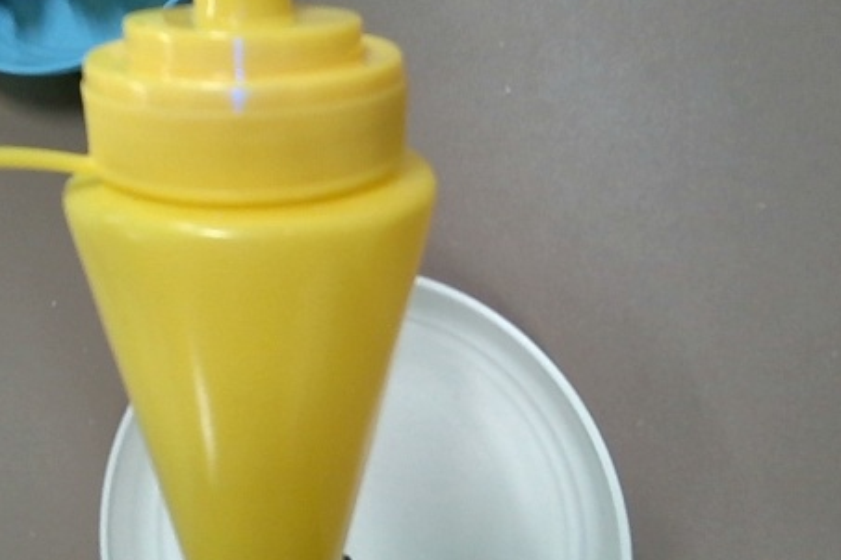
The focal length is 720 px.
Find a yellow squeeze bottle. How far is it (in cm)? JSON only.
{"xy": [249, 216], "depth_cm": 8.0}
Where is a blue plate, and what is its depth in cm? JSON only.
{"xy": [30, 30], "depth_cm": 34.8}
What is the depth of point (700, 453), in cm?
24.3
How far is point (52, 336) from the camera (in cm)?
33.6
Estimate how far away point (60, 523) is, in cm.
32.5
